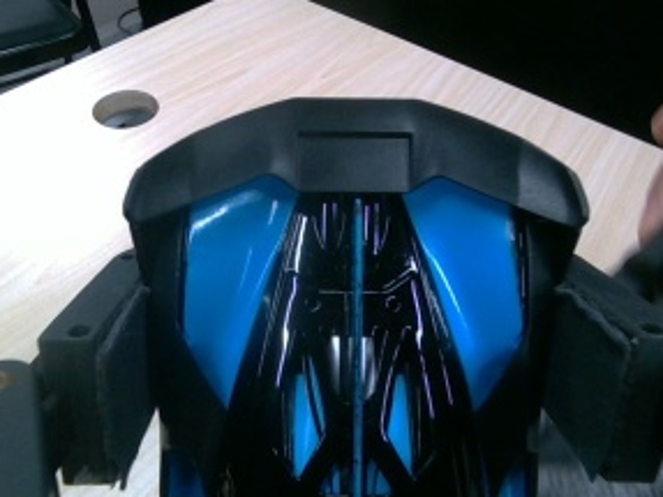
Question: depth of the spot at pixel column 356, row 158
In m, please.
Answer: 0.074 metres

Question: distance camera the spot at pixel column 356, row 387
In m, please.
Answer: 0.072 metres

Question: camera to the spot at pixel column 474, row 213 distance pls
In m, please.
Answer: 0.075 metres

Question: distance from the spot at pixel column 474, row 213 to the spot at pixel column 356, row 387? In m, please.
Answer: 0.030 metres

